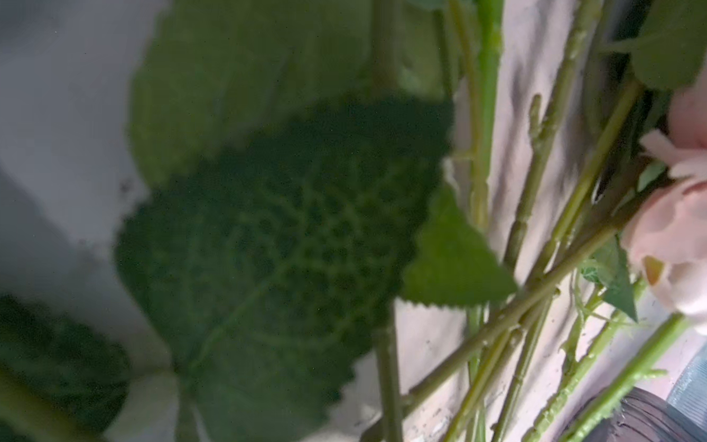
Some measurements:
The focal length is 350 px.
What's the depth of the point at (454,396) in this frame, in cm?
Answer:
11.5 cm
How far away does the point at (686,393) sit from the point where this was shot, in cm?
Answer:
31.7 cm
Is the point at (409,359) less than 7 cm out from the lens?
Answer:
no
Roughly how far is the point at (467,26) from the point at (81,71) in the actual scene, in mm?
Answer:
61 mm
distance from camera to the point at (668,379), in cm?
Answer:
29.7 cm
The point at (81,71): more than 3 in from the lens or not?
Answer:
no
